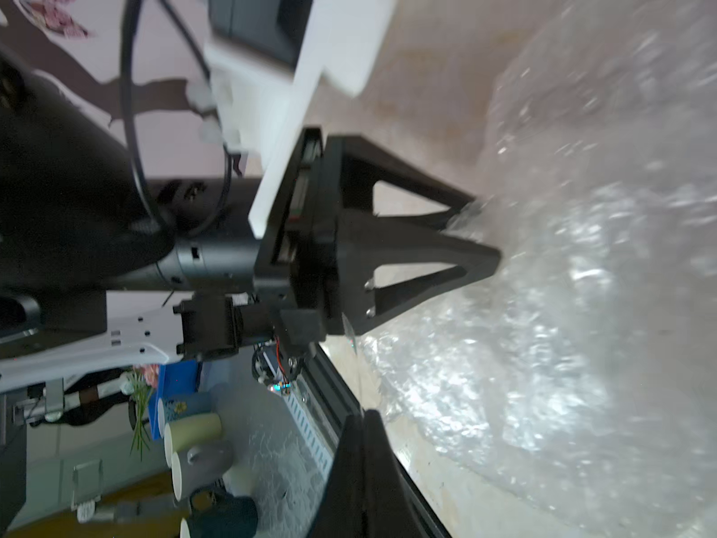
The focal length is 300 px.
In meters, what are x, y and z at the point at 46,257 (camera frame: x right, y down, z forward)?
(-0.115, -0.004, 0.114)

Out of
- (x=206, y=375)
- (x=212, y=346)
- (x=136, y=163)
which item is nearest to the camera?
(x=136, y=163)

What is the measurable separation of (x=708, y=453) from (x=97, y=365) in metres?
0.492

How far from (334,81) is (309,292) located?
0.074 meters

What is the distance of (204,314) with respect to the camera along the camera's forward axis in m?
0.413

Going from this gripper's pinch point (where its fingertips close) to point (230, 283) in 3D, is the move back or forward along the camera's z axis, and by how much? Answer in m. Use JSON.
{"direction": "forward", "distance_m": 0.054}

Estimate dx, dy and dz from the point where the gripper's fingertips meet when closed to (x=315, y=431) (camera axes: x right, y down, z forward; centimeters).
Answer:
(-6.2, 16.1, 32.9)

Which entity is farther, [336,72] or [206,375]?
[206,375]

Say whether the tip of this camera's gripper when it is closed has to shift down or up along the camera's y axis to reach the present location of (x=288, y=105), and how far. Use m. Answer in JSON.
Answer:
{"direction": "up", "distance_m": 0.097}

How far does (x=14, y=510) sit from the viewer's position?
27.23 inches

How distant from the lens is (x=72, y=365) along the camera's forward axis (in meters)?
0.325

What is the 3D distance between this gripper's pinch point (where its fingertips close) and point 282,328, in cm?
5.8

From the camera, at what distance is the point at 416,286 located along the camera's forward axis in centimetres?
15.5

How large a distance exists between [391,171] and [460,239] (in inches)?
1.93

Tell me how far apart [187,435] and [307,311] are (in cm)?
72.1

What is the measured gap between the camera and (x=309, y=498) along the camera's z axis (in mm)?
437

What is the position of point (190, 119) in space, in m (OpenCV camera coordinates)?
(-0.327, -0.272, 0.590)

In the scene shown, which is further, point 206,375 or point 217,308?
point 206,375

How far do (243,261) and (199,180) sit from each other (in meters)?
0.049

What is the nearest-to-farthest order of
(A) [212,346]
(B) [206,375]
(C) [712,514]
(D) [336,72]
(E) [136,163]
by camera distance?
(D) [336,72] < (E) [136,163] < (C) [712,514] < (A) [212,346] < (B) [206,375]

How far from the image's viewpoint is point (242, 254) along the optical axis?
14.2cm

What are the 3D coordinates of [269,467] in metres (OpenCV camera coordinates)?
(-0.155, 0.322, 0.536)

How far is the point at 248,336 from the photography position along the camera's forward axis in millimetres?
454

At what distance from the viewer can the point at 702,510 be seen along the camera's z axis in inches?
5.69

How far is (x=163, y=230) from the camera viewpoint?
13.6 cm

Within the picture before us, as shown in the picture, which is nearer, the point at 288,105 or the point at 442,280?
the point at 288,105

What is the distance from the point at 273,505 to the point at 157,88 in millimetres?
708
